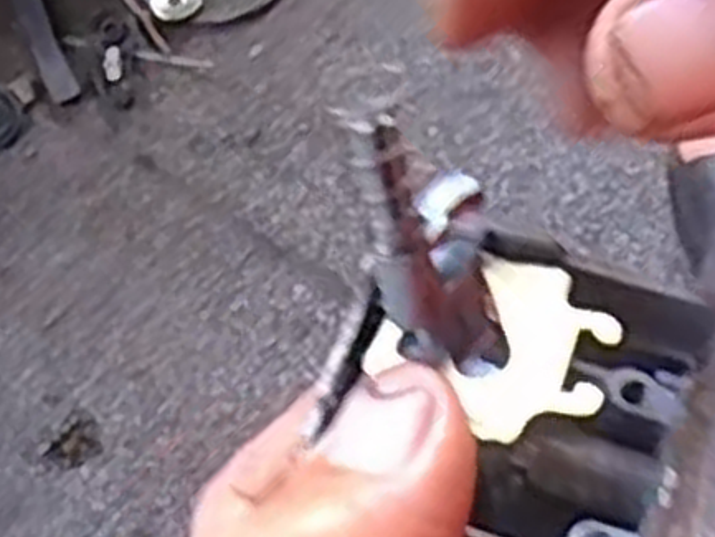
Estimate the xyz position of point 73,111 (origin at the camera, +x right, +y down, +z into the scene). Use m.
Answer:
(-0.168, -0.093, 0.729)

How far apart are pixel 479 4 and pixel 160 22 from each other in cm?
62.6

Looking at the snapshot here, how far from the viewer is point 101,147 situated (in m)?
0.720

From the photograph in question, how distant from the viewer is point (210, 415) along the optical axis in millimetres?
663

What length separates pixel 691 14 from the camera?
13.6 centimetres

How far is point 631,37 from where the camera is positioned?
13.7cm

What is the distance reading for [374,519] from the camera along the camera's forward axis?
0.418ft

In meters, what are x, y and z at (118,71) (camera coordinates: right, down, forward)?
(-0.143, -0.117, 0.737)

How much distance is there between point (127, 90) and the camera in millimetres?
737

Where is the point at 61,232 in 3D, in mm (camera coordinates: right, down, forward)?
(-169, -21, 699)

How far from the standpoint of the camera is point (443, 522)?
0.132 meters

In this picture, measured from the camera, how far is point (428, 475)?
0.438ft

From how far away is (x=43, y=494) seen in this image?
0.635 m
